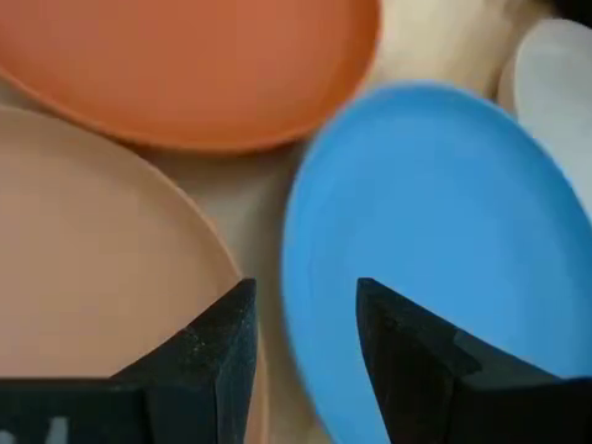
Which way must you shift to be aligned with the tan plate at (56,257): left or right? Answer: Left
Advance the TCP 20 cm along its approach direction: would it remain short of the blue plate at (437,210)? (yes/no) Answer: No
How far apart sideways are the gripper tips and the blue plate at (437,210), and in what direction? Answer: 7.9 cm right
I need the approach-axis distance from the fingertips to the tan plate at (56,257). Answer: Around 3.4 cm
